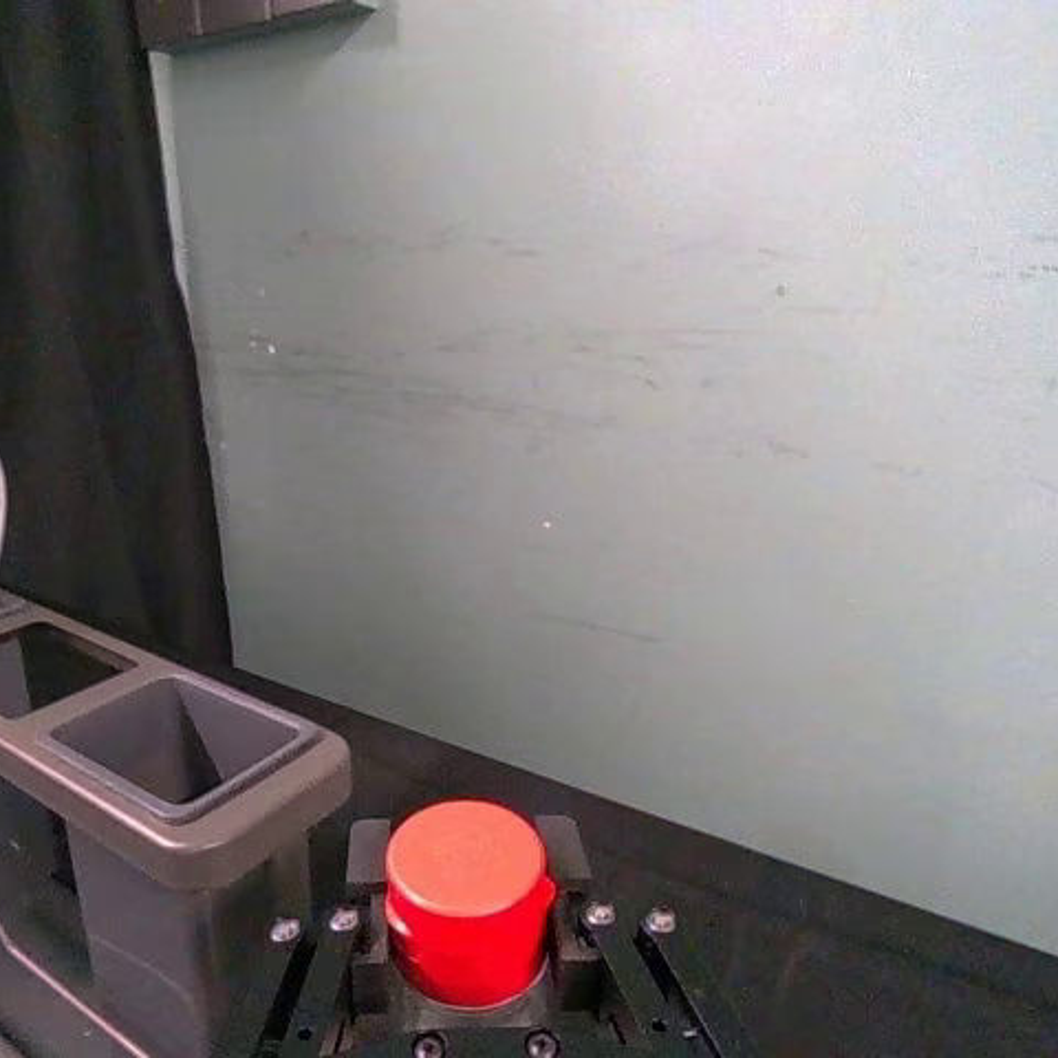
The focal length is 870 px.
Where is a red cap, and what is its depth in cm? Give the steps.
Position in the image: (490, 946)
Endpoints: (470, 801), (470, 1006)
Apparent size = 1006 - 801 = 205 px
Actual size ≈ 2.8 cm
Depth = focal length × actual size / apparent size = 870 × 2.8 / 205 = 11.9 cm
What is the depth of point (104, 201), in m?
0.87
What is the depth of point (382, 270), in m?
0.81
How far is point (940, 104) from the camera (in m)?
0.54
